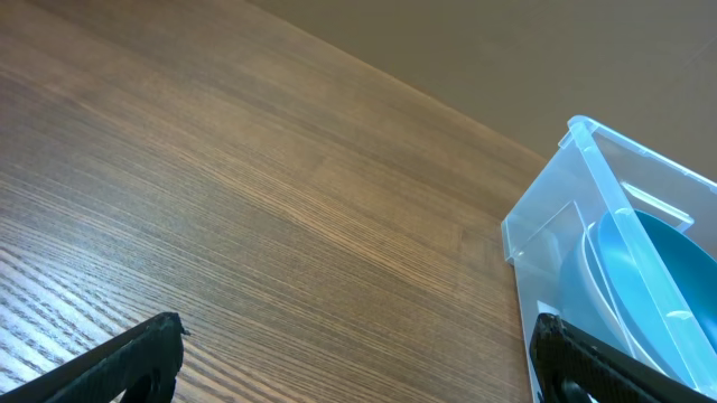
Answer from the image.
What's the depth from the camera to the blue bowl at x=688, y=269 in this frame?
36.7 centimetres.
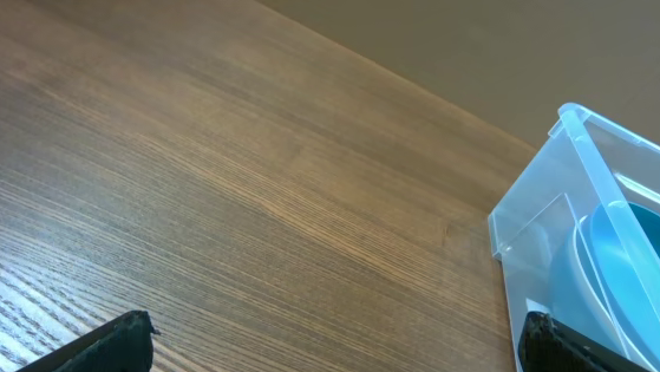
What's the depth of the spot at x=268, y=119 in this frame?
39.0 centimetres.
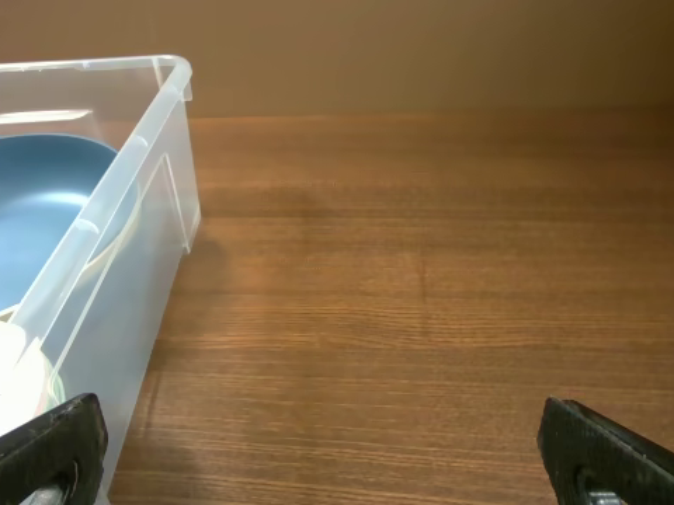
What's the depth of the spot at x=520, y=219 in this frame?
41.2 centimetres.
